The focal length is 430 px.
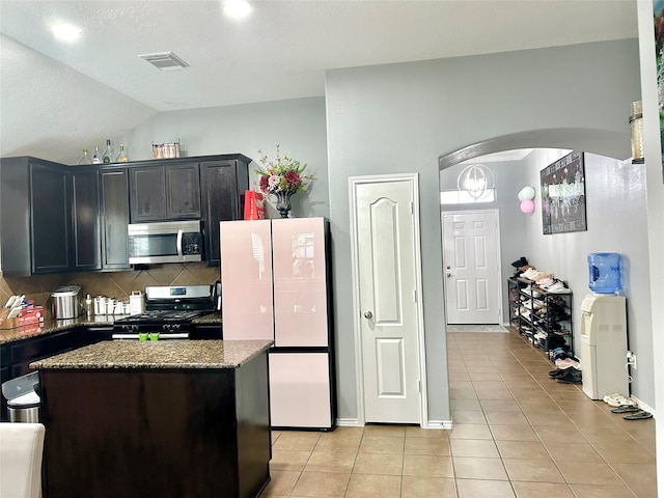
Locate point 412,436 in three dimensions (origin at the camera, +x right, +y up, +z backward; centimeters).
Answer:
(65, -150, -345)

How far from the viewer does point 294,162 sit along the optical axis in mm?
4402

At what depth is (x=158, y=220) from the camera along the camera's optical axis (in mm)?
4301

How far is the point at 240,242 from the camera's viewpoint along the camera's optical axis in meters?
3.75

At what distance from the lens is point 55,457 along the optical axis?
236cm

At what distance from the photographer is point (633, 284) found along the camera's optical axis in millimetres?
3893

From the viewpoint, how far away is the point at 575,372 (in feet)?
15.4

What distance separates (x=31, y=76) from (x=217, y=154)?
168 cm

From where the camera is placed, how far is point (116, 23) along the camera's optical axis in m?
2.84

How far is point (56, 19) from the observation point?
2781mm

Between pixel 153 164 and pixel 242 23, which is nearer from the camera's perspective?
pixel 242 23

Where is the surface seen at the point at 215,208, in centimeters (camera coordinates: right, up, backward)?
(-114, 40, -421)

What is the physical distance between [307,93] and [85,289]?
10.5 feet

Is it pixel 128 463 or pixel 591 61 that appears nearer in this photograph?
pixel 128 463

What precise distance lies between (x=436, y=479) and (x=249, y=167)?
10.8 feet

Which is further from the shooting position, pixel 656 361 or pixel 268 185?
pixel 268 185

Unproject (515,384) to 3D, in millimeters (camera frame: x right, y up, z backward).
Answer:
(1965, -1453, -4613)

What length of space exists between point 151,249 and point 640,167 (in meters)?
4.55

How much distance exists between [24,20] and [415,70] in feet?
9.30

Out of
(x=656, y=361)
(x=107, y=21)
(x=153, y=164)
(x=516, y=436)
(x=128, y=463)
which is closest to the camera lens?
(x=656, y=361)

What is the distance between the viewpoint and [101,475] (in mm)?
2344

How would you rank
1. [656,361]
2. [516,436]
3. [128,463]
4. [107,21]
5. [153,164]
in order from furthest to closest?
[153,164] > [516,436] > [107,21] > [128,463] > [656,361]

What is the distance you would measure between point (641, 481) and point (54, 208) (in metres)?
5.23
